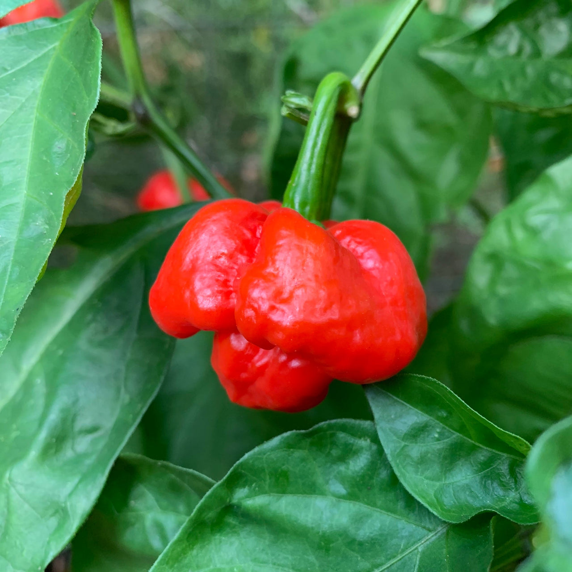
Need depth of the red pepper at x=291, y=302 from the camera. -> 122 mm
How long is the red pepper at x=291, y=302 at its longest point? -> 42 mm
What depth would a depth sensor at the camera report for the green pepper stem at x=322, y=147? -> 138 mm
